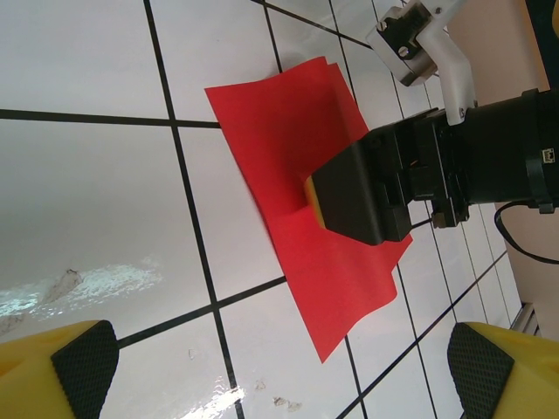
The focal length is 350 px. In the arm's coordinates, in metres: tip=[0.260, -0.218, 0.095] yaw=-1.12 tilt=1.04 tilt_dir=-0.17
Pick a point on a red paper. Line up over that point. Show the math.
Red paper: pixel (286, 122)
Where the gripper would land: (144, 331)
Error right in the image ≈ 0.085 m
Error up in the image ≈ 0.143 m
Image right, in the arm's axes = (cos(yaw), sin(yaw)) = (cos(-1.12), sin(-1.12)) = (0.436, -0.900)
Image up, in the arm's axes = (-sin(yaw), cos(yaw)) = (0.900, 0.436)
Move = error right · image right + error up · image up = 0.085 · (0.436, -0.900) + 0.143 · (0.900, 0.436) = (0.166, -0.014) m
Goal = tip + move = (0.260, -0.218) + (0.166, -0.014) = (0.426, -0.232) m
Length of the move = √(0.166² + (-0.014)²) = 0.167 m
Already lined up (within 0.02 m)? 0.167 ≥ 0.02, so no
